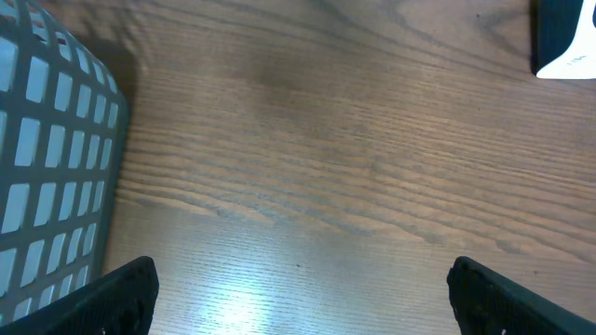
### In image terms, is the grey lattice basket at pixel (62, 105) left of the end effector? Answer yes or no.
Yes

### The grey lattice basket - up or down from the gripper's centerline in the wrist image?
Up

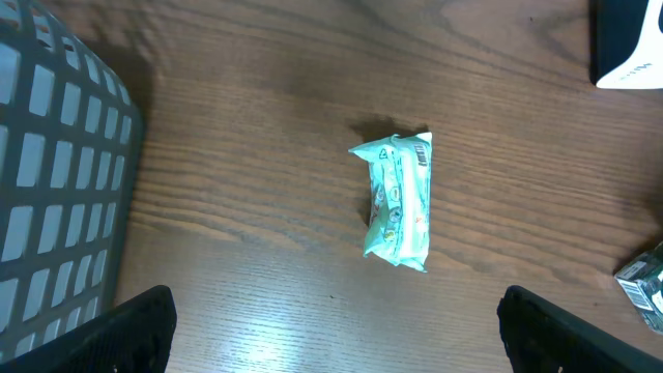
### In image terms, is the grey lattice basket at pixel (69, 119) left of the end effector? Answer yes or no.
Yes

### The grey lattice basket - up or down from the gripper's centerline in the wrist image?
Up

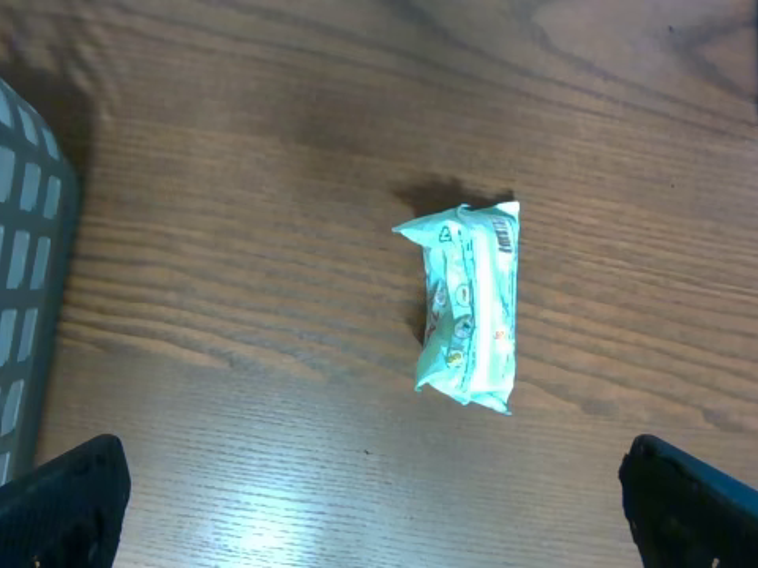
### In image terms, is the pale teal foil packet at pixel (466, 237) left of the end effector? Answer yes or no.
No

